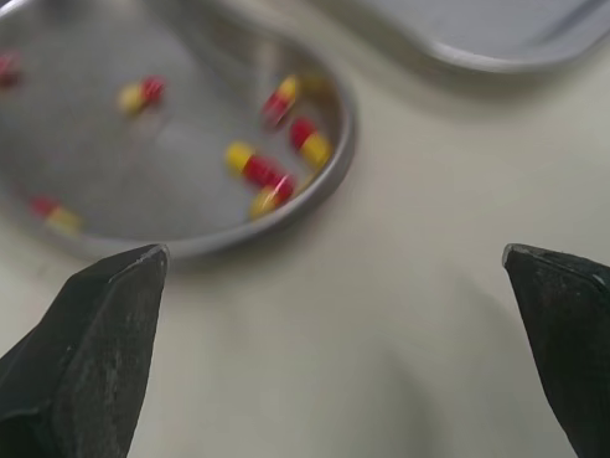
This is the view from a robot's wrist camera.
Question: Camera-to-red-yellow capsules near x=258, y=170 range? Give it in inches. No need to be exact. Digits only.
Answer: 6

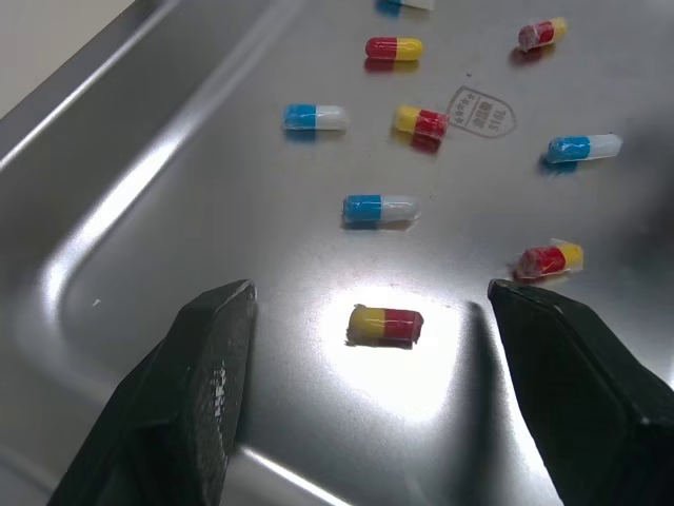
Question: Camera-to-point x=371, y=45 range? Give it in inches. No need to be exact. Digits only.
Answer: 6

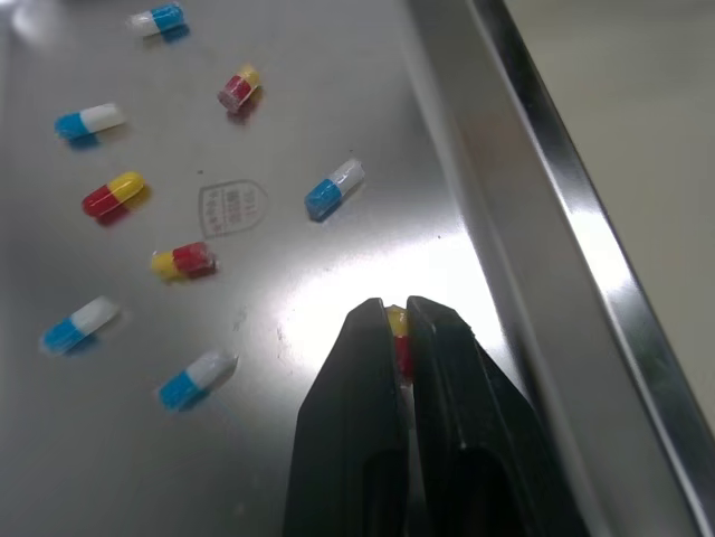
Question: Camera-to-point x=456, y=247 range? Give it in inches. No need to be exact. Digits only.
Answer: 5

